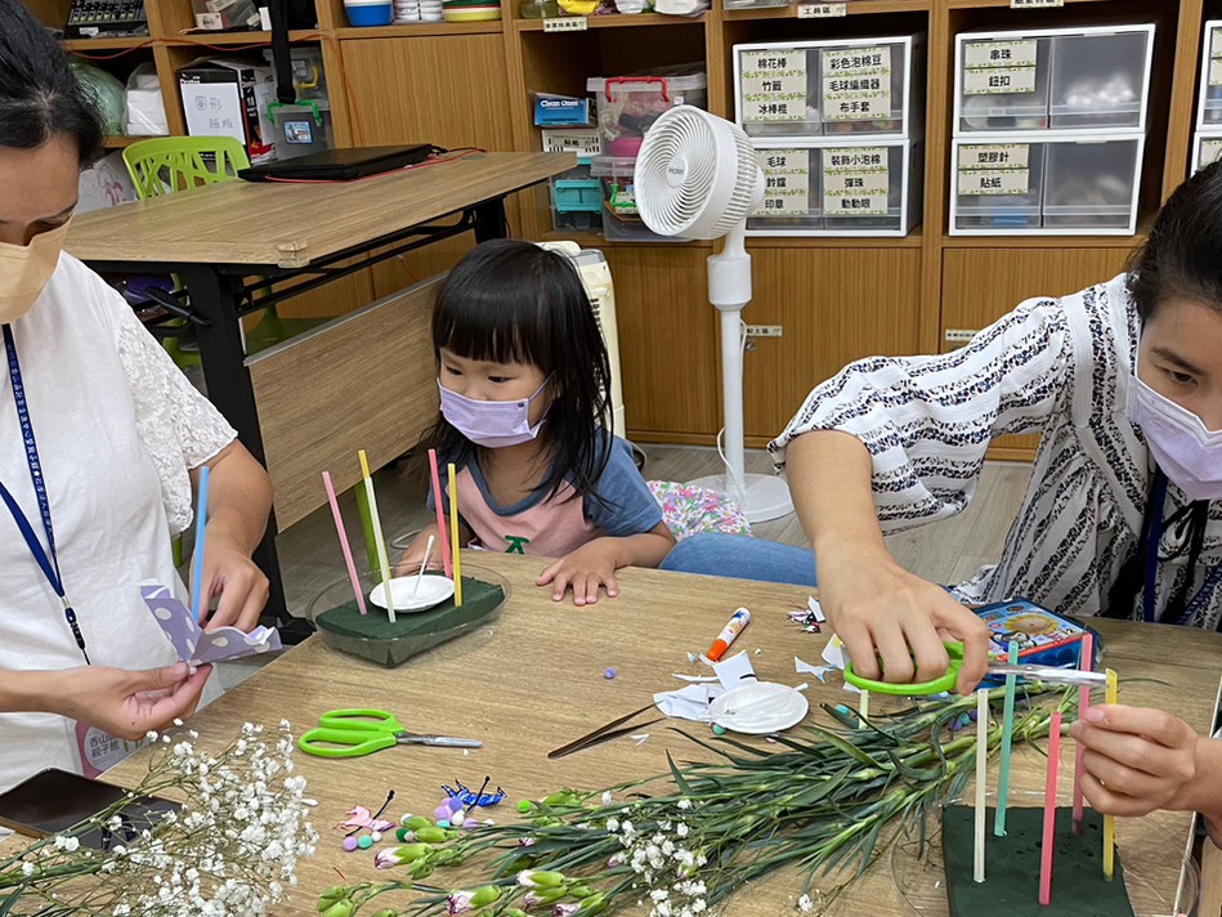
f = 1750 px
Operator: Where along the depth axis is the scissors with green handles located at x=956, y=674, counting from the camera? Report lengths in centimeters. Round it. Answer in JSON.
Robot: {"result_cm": 112}
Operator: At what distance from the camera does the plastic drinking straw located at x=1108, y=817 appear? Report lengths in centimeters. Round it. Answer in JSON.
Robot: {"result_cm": 100}
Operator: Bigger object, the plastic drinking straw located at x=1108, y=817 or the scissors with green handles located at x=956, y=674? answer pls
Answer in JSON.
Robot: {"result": "scissors with green handles"}
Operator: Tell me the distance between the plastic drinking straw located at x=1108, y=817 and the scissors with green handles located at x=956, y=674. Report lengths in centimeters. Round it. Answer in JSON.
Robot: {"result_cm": 16}
